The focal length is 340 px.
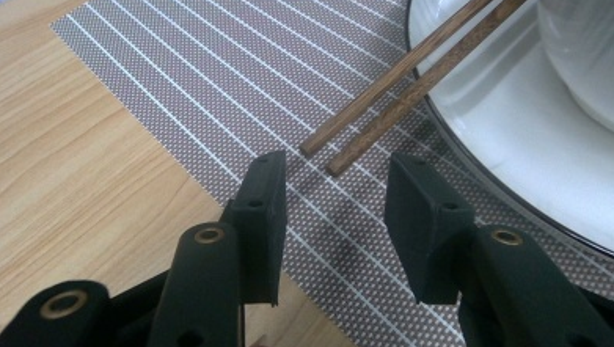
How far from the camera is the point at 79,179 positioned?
0.493ft

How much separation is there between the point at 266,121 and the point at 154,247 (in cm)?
7.0

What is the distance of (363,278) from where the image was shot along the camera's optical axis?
121mm

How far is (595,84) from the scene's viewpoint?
0.099 metres

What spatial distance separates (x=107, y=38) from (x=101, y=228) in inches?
4.52

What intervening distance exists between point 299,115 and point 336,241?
2.36 inches

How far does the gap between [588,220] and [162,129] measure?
17.0cm

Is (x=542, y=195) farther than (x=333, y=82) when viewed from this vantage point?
No

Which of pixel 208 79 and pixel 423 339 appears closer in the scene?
pixel 423 339

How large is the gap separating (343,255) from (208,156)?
7.2cm

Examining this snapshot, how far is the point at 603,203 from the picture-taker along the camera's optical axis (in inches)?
4.60

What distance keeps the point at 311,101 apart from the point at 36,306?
4.93 inches

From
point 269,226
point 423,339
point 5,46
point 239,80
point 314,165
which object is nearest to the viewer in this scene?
point 269,226

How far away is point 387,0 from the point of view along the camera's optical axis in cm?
18.3

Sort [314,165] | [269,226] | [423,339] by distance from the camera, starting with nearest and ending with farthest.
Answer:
[269,226] < [423,339] < [314,165]

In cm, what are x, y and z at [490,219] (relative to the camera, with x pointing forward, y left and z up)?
(12.6, -6.8, -1.7)

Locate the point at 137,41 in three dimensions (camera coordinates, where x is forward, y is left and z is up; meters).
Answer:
(0.186, 0.094, 0.073)

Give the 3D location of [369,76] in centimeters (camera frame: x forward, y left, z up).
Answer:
(16.1, -3.0, 4.6)

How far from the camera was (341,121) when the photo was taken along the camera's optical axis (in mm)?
136

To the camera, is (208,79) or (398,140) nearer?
(398,140)

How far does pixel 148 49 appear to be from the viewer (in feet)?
0.599

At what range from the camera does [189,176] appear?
0.146 meters

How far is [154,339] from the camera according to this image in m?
0.048
